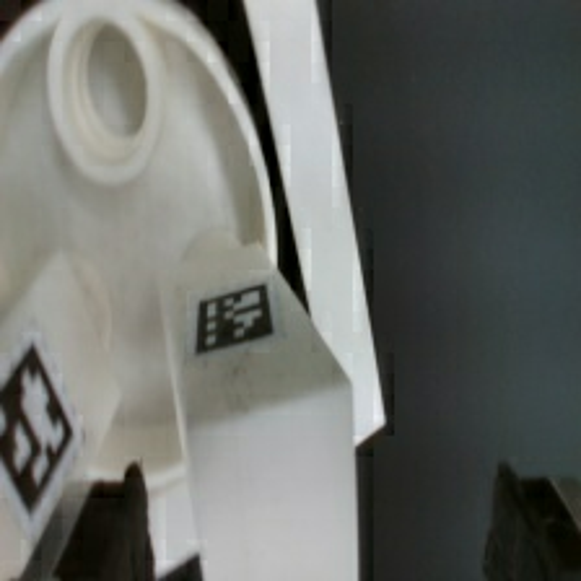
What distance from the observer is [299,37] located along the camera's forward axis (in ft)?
0.420

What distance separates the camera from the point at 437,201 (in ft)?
0.585

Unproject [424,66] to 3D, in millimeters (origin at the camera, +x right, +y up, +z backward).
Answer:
(52, 50, -166)

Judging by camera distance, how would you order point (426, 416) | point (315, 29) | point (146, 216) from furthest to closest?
point (426, 416) > point (146, 216) > point (315, 29)

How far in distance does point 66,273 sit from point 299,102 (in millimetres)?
88

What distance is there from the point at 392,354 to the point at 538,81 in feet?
0.293

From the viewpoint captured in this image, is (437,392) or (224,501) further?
(437,392)

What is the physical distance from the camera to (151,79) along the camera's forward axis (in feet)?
0.441

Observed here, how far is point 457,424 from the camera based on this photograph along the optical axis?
0.671ft

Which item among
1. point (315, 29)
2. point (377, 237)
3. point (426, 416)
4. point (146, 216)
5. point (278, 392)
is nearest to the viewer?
point (278, 392)

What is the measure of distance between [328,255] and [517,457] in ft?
0.450

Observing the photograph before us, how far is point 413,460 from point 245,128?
0.131 metres

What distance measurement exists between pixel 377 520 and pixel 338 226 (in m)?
0.107

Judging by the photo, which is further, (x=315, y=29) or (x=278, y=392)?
(x=315, y=29)

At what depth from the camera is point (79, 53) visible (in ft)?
0.446

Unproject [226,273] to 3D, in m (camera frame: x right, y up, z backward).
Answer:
(-0.022, 0.002, -0.131)

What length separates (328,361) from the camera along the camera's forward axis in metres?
0.092

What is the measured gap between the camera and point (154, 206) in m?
0.155

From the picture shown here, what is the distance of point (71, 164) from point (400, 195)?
12.9 cm

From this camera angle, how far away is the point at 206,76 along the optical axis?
0.141 meters

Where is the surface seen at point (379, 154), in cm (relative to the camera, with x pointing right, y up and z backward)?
(3.5, 3.1, -17.0)

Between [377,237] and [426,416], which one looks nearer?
[377,237]

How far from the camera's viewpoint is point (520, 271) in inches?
7.53
